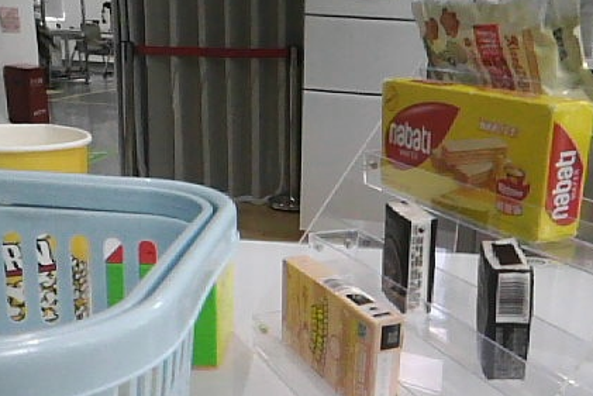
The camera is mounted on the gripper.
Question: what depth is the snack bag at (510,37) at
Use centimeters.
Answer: 49.7 cm.

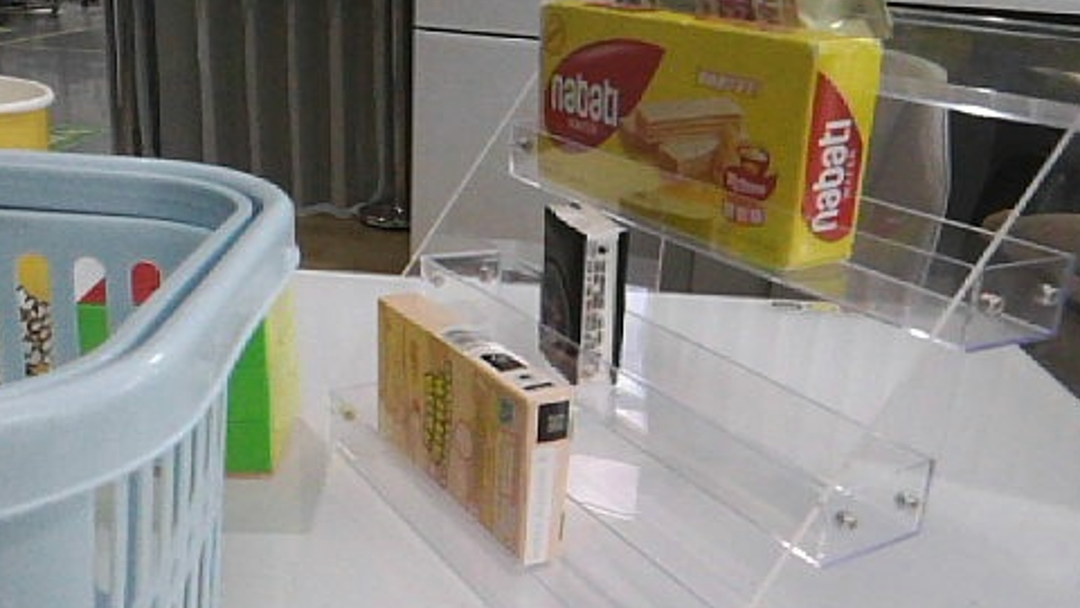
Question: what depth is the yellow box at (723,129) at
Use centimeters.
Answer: 47.2 cm.

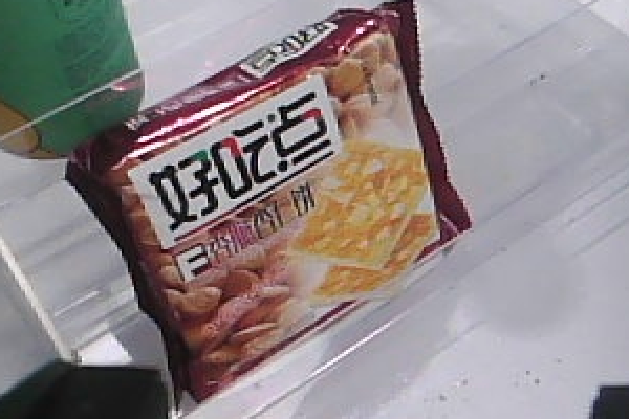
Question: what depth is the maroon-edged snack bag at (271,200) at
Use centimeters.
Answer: 38.4 cm.

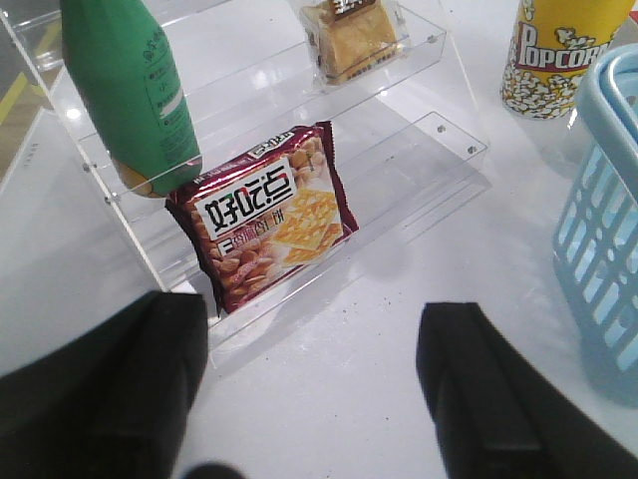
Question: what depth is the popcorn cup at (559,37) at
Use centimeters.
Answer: 49.4 cm.

